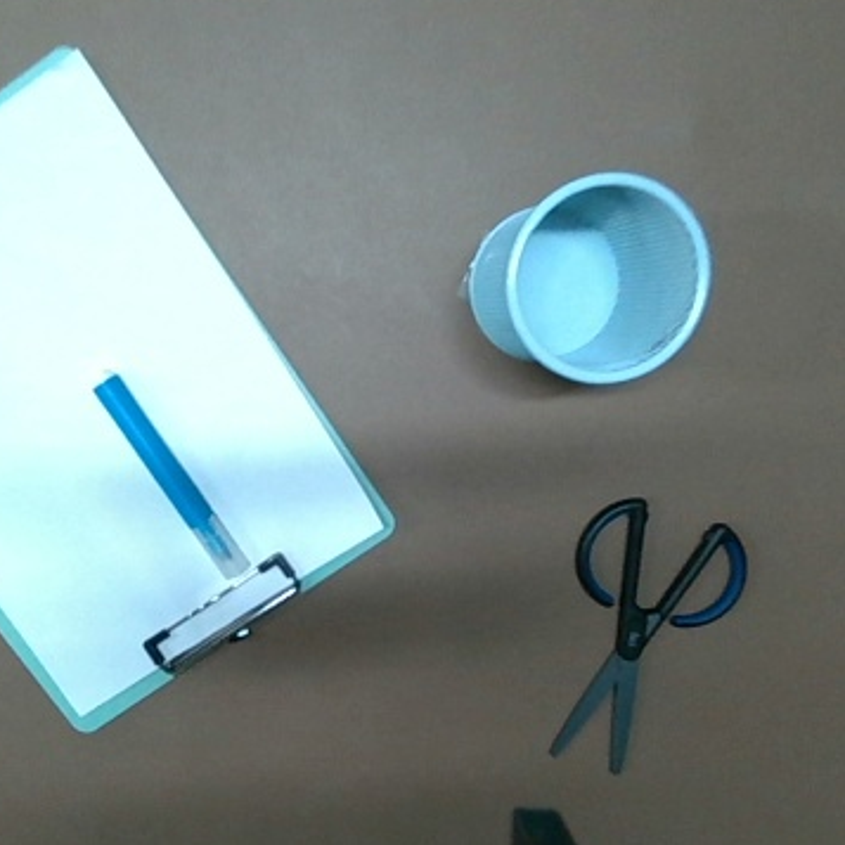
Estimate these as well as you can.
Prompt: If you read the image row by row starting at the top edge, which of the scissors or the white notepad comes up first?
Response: The white notepad

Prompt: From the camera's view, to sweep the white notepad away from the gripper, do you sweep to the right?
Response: No

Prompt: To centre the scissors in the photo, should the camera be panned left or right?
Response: Right

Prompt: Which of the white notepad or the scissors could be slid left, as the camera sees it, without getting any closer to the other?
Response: The white notepad

